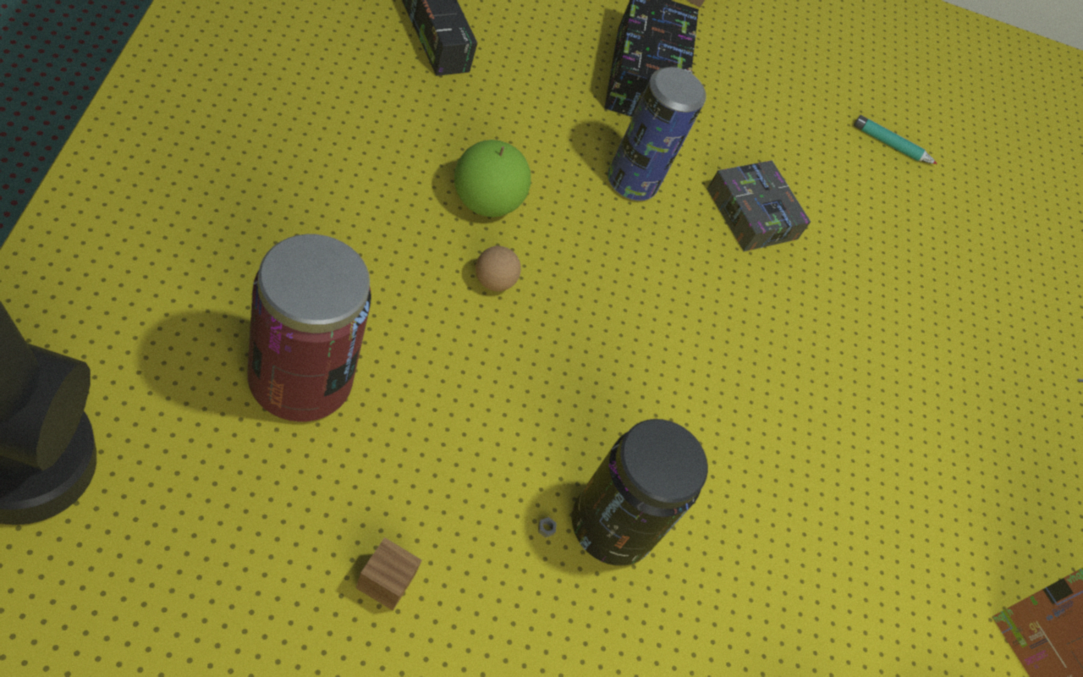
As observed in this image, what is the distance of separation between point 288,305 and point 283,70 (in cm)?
39.1

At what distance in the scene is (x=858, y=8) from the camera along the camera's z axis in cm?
133.0

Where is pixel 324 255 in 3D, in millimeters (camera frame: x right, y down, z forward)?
(-152, -58, 767)

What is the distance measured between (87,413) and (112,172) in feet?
0.761

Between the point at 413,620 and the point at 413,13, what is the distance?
0.623 metres

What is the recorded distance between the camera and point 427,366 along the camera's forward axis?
0.910m

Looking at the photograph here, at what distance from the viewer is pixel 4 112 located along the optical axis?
5.499 ft

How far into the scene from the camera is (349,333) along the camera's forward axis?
76.3 centimetres

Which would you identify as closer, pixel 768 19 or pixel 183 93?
pixel 183 93

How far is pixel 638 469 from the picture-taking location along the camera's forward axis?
0.764m

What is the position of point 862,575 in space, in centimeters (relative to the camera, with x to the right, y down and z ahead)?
(26.7, 19.7, 91.0)

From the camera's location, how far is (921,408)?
1.021 meters

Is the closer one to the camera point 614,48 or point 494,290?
point 494,290

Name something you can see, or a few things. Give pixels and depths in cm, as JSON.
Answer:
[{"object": "box", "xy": [758, 205], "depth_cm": 106.5}, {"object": "jar", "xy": [640, 492], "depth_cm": 75.9}]

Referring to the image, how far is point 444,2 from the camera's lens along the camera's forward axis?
108.8 centimetres

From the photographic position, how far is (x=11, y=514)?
0.741 m

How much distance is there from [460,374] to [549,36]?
1.432 feet

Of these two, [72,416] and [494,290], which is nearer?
[72,416]
